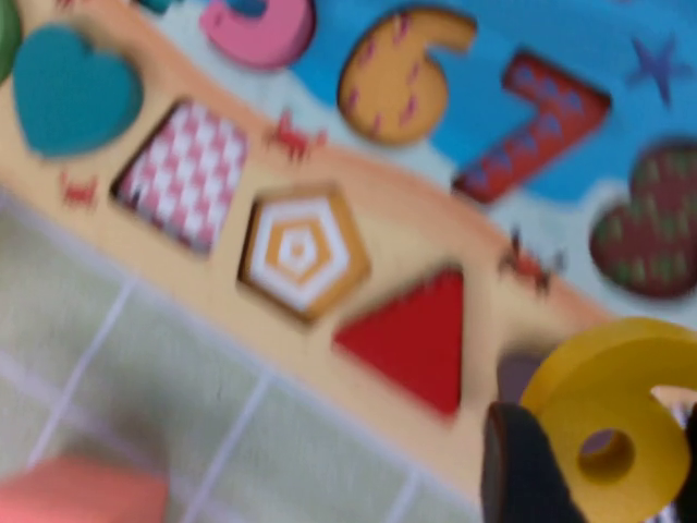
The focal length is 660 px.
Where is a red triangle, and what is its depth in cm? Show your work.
Pixel: (414, 339)
Opposite edges: (390, 380), (461, 272)
Size in pixels = sqrt((461 - 390)^2 + (380 - 272)^2) = 129 px
True size ≈ 3.2 cm
Distance = focal length * true size / size in pixels = 660 * 3.2 / 129 = 16.4 cm
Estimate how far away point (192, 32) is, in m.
0.180
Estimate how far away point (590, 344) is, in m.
0.113
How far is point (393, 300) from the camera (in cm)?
16.9
